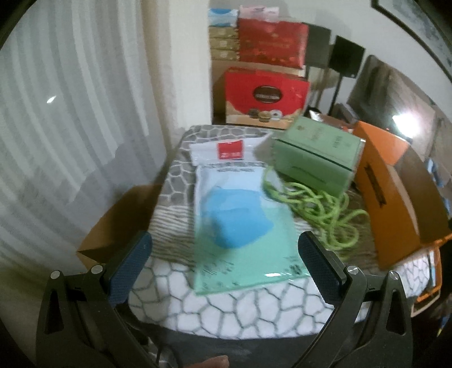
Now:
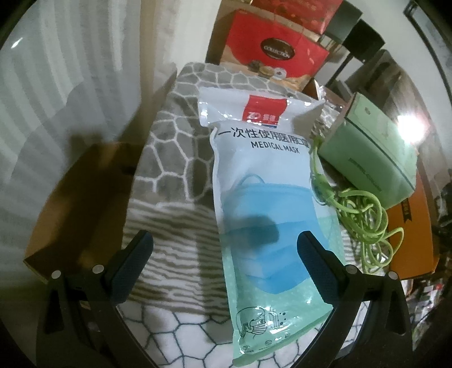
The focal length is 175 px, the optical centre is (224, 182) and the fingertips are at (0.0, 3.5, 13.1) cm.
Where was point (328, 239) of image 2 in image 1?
[273, 222]
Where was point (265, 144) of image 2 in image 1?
[226, 169]
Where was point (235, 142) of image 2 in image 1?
[208, 171]
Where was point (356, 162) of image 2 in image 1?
[298, 167]
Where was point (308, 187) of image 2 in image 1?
[257, 190]
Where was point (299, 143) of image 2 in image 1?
[255, 166]
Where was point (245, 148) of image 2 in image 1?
[214, 174]
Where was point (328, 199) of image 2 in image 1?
[275, 197]
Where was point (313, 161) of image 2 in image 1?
[264, 174]
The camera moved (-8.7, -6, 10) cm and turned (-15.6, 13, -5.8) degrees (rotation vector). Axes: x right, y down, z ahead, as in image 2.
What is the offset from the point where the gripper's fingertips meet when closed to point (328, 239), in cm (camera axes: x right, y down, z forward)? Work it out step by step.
Same point in image 1: (273, 222)
Lens distortion: too large to triangulate
Depth ~ 13.7 cm
Right of the camera ~ 9.8 cm
Down from the camera ~ 5.4 cm
From the fingertips = (right, down, depth) - fingertips = (9.8, 5.4, 13.7) - (0.0, 3.5, 13.1) = (9.8, 1.9, 0.6) cm
Between the fingers? no
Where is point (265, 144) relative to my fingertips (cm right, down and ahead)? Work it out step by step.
Same point in image 1: (226, 169)
Lens distortion: small
With the camera's turn undone = (226, 169) rotated by (15.6, -13, 5.8) degrees = (188, 116)
Parallax in x = 188 - 265 = -77 px
Pixels from centre = 188 - 224 = -36 px
Depth = (focal length * move right - pixels from centre * move ahead) / parallax = (175 * (-8.7) - (-36) * 10) / (-77) = (-1522.5 - (-360)) / (-77) = -1162.5 / (-77) = 15.1 cm
Right of the camera ~ 3.7 cm
Down from the camera ~ -3.4 cm
From the fingertips = (right, down, depth) - fingertips = (3.7, -3.4, 15.1) - (0.0, 3.5, 13.1) = (3.7, -6.9, 2.0) cm
Between the fingers? no
